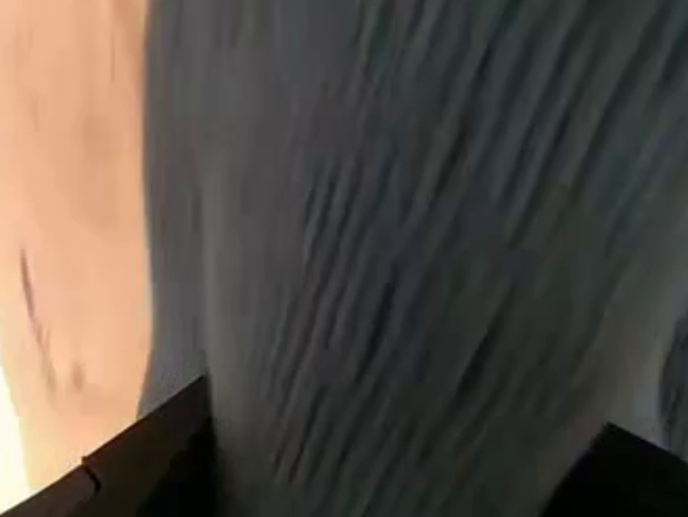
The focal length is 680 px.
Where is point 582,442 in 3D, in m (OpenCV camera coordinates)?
(0.028, 0.021, 0.079)

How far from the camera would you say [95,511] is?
0.195 feet

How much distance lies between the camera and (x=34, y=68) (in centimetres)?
14.0

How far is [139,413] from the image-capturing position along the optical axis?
0.557 ft

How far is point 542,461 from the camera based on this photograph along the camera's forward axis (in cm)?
8.3

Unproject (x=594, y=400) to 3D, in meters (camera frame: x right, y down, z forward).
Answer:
(0.030, 0.017, 0.082)

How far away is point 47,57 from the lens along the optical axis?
13.8 cm

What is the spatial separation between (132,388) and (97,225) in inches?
1.74

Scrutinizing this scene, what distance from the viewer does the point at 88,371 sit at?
171 millimetres

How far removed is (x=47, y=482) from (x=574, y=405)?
0.166 m

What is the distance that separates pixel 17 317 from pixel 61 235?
29mm

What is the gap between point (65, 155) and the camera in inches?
5.79

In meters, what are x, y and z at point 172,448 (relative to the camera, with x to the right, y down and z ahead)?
(-0.019, 0.021, 0.073)

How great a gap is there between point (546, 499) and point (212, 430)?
1.66 inches

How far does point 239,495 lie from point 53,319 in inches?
4.17

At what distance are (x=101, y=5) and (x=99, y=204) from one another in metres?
0.042

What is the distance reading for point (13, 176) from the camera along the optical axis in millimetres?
151

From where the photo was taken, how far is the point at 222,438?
0.270 feet
